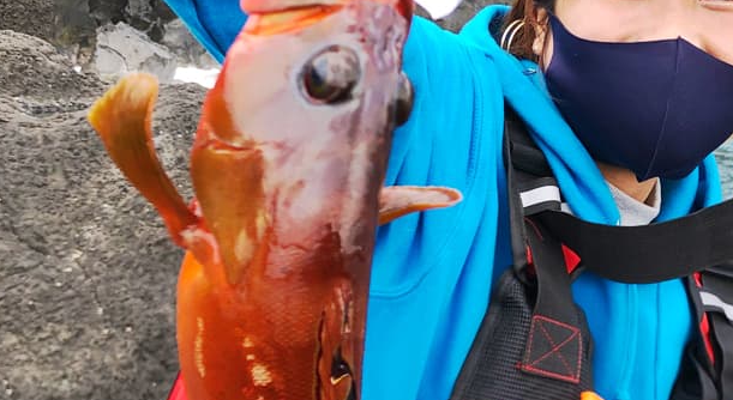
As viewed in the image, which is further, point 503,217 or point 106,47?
point 106,47

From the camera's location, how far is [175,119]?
392 cm

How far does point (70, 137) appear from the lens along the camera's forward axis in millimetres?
3605

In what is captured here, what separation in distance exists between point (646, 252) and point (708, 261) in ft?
0.54

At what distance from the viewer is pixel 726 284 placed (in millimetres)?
1907

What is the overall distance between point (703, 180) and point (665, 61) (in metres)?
0.50

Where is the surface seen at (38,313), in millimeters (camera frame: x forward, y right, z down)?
(3147, -1141, 410)

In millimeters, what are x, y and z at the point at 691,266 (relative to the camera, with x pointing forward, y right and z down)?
(1542, 658, 135)

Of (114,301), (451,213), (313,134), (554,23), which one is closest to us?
(313,134)

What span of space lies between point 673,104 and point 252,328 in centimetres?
113

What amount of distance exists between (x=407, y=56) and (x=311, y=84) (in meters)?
0.62

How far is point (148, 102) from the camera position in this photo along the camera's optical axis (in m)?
0.80

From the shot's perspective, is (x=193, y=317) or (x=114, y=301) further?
(x=114, y=301)

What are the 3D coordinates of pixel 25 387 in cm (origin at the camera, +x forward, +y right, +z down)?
(296, -112, 64)

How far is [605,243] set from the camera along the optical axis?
152cm

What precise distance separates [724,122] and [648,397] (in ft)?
2.05

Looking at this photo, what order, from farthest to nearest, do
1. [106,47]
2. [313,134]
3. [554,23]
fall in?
[106,47]
[554,23]
[313,134]

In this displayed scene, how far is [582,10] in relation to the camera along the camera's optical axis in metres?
1.63

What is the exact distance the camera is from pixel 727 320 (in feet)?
6.00

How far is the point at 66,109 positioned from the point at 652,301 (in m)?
2.97

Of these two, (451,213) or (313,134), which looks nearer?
(313,134)

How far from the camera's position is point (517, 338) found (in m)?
1.50

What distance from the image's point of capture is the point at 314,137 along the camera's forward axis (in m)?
0.75
